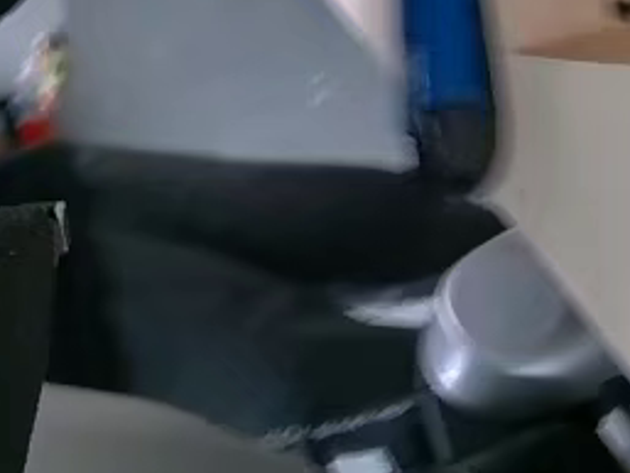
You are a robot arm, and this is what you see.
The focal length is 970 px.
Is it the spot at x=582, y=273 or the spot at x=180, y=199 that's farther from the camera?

The spot at x=180, y=199

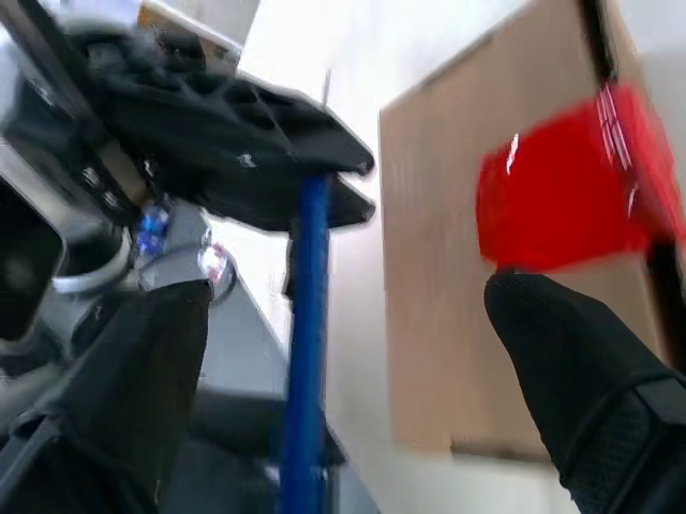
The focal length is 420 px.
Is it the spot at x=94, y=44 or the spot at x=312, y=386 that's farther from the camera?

The spot at x=94, y=44

